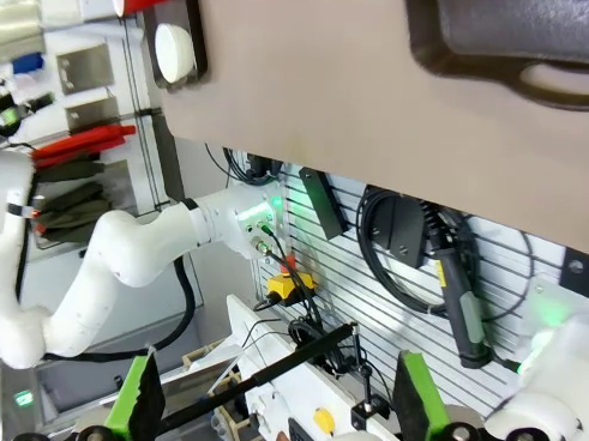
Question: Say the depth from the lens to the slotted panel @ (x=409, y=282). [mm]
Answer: 695 millimeters.

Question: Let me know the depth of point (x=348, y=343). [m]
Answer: 0.895 meters.

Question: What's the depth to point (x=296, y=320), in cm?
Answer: It's about 97.4 centimeters away.

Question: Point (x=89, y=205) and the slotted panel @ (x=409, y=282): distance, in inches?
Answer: That's roughly 169.4 inches.

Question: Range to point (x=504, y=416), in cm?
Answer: Estimated at 33.3 centimeters.

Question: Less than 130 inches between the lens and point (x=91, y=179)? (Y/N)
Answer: N

